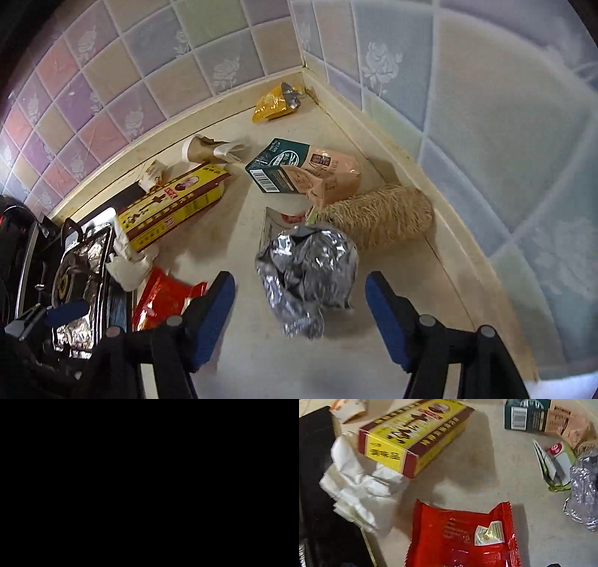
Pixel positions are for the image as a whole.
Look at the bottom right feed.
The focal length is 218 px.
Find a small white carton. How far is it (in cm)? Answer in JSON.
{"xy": [350, 403], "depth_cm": 20.6}
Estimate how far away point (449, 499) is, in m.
0.199
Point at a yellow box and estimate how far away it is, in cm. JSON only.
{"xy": [414, 435], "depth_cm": 16.1}
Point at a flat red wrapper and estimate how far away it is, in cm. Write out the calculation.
Location: (464, 544)
Edge pixels: (408, 549), (518, 551)
Apparent size = sqrt((518 - 408)^2 + (551 - 549)^2) = 110 px
Actual size: about 9.0 cm
Depth = focal length * actual size / apparent size = 218 * 9.0 / 110 = 17.8 cm
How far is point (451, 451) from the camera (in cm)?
22.5
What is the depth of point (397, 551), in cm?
17.2
